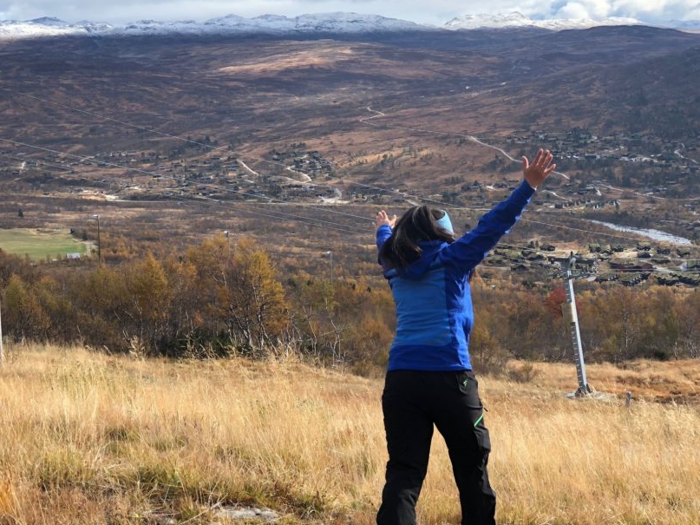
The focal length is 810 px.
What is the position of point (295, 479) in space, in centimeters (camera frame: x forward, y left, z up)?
(453, 30, -121)

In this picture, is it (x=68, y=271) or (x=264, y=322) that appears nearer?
(x=264, y=322)

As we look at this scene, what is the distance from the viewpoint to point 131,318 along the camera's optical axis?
38443 mm

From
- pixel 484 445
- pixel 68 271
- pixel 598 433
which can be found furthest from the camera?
pixel 68 271

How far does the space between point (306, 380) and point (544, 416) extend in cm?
509

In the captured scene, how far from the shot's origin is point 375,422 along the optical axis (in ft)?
21.7

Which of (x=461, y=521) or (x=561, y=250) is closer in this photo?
(x=461, y=521)

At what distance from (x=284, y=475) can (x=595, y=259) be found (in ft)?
189

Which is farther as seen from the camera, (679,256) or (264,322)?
(679,256)

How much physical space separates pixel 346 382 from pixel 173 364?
4566 millimetres

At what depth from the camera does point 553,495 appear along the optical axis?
459cm

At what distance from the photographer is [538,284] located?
56377 mm

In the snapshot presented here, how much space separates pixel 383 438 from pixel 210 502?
1.97m

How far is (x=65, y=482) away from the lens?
4.19 meters

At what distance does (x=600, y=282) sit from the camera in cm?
6001

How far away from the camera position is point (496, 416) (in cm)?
958

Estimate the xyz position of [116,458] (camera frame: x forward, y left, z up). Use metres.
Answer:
(4.76, 1.37, -1.15)

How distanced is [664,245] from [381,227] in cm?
7142

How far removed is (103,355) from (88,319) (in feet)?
75.3

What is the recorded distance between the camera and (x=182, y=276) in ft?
131

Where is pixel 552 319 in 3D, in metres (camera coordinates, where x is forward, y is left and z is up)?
(48.04, -11.84, -3.36)

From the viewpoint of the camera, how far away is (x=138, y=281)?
123ft

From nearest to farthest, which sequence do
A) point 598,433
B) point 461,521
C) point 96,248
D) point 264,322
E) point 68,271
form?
point 461,521 < point 598,433 < point 264,322 < point 68,271 < point 96,248
